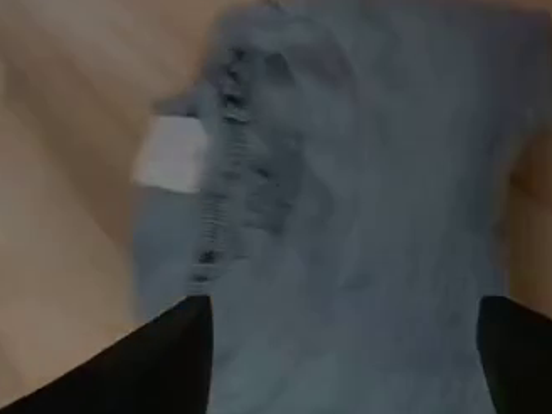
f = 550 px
Moving straight along its axis, the tool tip reaches the level of the grey garment at (371, 98) after 0.126 meters.
With the gripper as reference, the grey garment at (371, 98) sits to the right.
In the eye-in-hand camera, the up/down gap between the gripper's aim and the grey garment at (371, 98) is 0.027 meters up.
